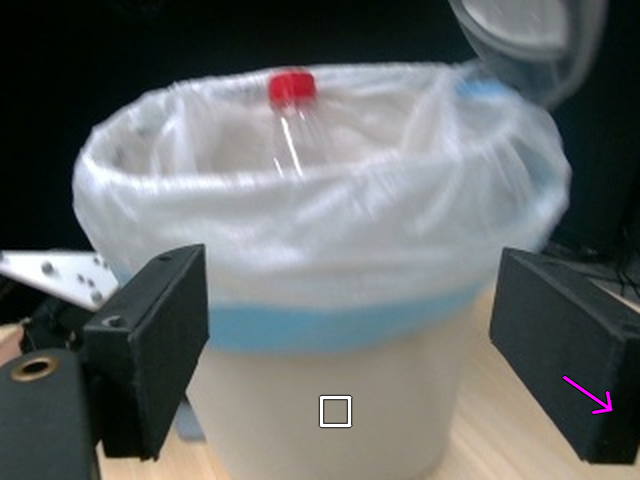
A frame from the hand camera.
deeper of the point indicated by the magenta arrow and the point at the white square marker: the point at the white square marker
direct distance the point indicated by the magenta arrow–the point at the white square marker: 17.9 centimetres
